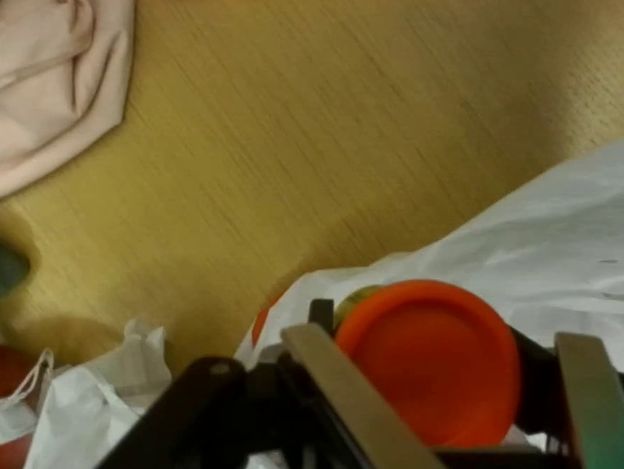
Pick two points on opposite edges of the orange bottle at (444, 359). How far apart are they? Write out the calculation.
Actual size ≈ 4.7 cm
Edge pixels: (379, 286), (507, 431)
Apparent size = sqrt((507 - 379)^2 + (431 - 286)^2) = 193 px
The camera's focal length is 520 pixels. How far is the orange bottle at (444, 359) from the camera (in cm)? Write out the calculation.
Depth = focal length * actual size / apparent size = 520 * 4.7 / 193 = 12.7 cm
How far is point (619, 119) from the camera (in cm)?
27.0
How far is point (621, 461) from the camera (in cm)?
8.1
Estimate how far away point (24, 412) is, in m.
0.284
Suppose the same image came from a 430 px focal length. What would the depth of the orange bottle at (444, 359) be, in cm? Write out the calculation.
Depth = focal length * actual size / apparent size = 430 * 4.7 / 193 = 10.5 cm
